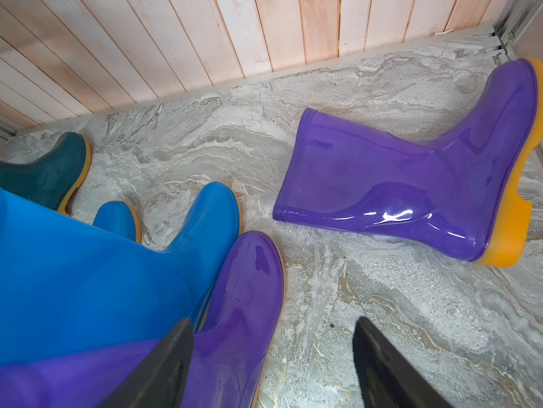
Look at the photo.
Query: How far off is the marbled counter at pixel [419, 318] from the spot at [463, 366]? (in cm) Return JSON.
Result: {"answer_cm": 5.5}
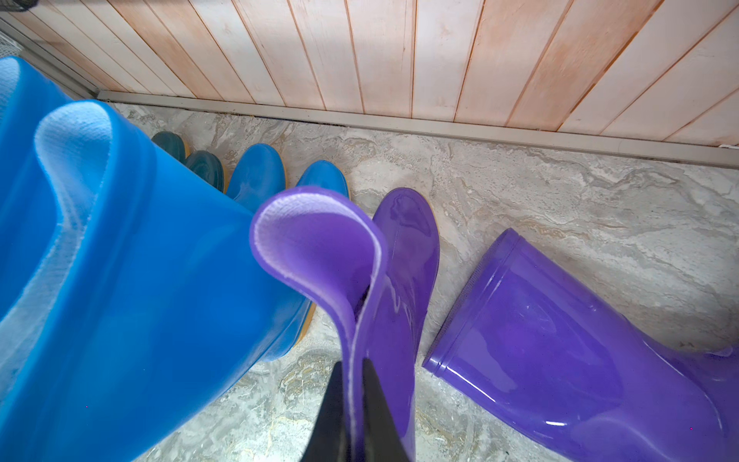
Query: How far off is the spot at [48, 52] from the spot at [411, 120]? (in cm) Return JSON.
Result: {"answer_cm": 69.2}
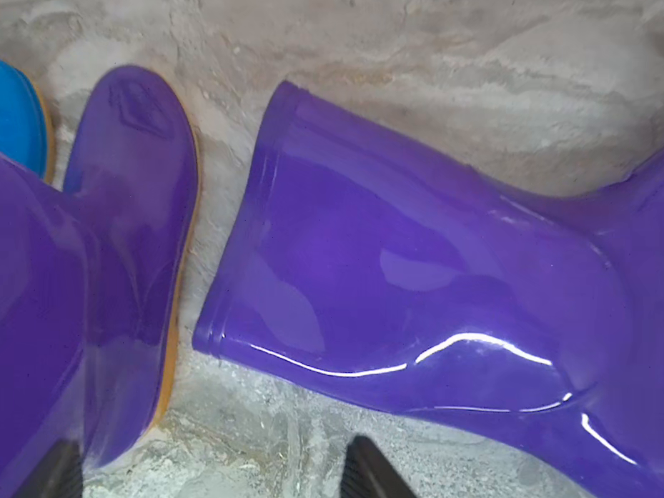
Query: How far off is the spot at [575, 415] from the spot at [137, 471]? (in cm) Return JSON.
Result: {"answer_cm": 24.7}
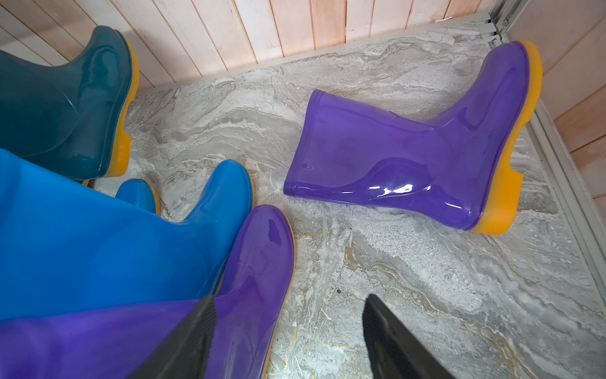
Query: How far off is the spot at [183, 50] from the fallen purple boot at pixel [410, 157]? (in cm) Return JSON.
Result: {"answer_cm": 49.7}
